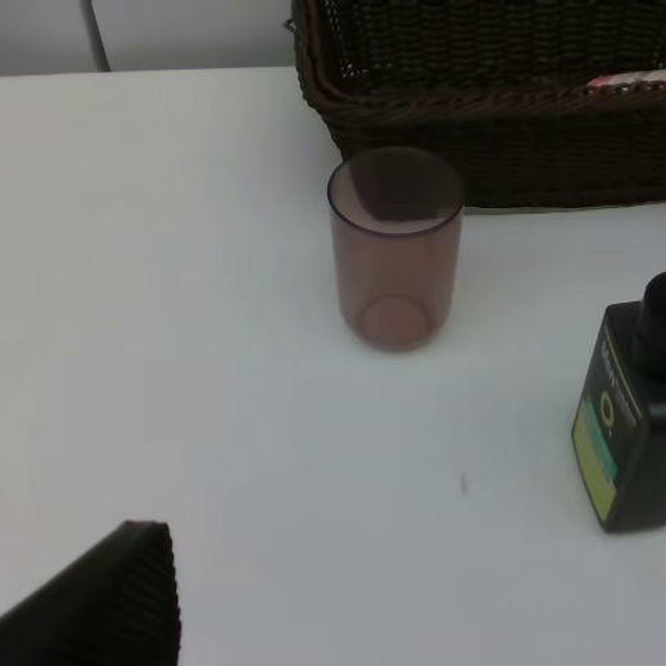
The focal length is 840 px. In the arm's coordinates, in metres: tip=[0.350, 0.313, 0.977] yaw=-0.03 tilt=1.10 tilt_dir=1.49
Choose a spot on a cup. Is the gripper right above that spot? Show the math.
Cup: pixel (393, 250)
Where the gripper would land: below the picture
Gap right in the picture ~ 0.004 m
Gap up in the picture ~ 0.235 m
Picture right, in the arm's axes = (cos(yaw), sin(yaw)) = (cos(-0.03), sin(-0.03)) = (1.000, -0.030)
Picture up, in the arm's axes = (-sin(yaw), cos(yaw)) = (0.030, 1.000)
Move = gap right * picture right + gap up * picture up = 0.004 * (1.000, -0.030) + 0.235 * (0.030, 1.000) = (0.011, 0.235) m
Target = tip + move = (0.350, 0.313) + (0.011, 0.235) = (0.361, 0.548) m
Length of the move = sqrt(0.011**2 + 0.235**2) = 0.235 m
Lined up (within 0.02 m)? 0.235 >= 0.02, so no
